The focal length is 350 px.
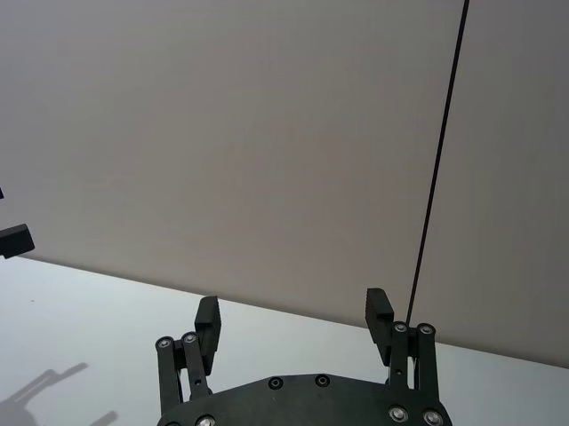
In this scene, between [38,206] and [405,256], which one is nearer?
[405,256]

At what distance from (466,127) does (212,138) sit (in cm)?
27.9

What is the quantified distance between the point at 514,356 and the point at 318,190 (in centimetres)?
30.5

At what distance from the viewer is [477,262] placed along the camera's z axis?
38.3 cm

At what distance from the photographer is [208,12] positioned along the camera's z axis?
37.1cm

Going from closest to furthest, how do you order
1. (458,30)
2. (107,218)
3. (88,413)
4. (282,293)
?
(458,30)
(88,413)
(282,293)
(107,218)

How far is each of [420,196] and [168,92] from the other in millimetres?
316

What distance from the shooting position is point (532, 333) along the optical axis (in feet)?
1.291

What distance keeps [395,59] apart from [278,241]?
9.71 inches

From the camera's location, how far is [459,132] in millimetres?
341

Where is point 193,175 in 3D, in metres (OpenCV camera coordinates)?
(-0.117, -0.049, 0.454)

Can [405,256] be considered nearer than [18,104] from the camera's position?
Yes

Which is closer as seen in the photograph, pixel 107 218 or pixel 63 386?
pixel 63 386

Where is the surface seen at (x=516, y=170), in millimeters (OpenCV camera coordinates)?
(226, -41, 337)

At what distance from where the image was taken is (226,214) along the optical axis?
462 mm

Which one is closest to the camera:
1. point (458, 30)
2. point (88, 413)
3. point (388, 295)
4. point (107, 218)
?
point (458, 30)

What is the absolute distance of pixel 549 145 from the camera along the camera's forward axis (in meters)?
0.321

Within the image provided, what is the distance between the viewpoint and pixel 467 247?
380 mm

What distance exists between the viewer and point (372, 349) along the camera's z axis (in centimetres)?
42.1

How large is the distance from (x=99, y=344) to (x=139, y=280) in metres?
0.143

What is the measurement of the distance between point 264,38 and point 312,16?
0.054m

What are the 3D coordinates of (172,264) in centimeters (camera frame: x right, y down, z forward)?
(-16.7, 7.6, 52.3)

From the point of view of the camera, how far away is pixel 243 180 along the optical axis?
17.13 inches
